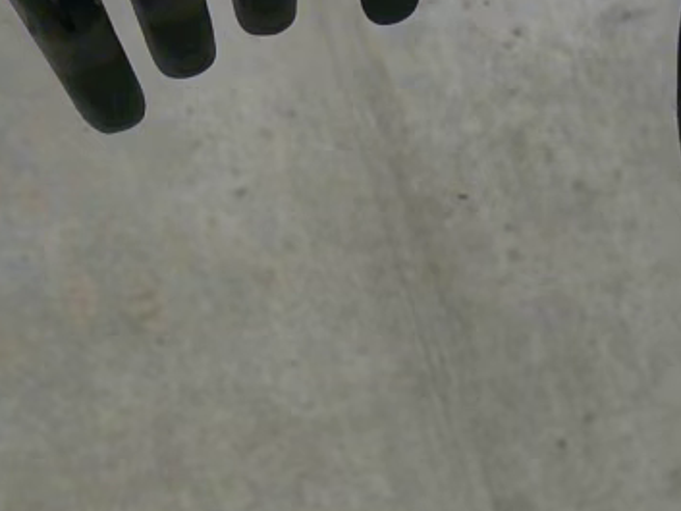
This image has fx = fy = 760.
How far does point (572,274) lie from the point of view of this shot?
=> Looks like 76.8 centimetres.
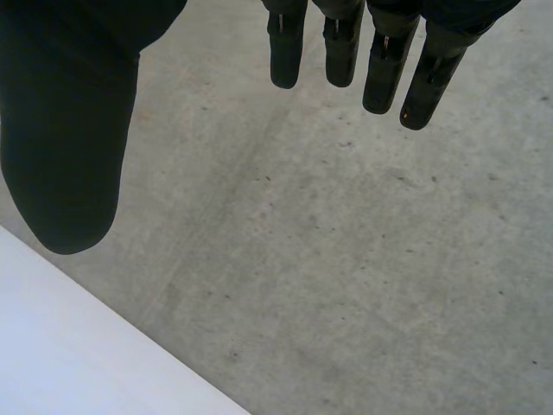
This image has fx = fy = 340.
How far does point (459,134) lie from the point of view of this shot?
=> Looks like 67.2 centimetres.
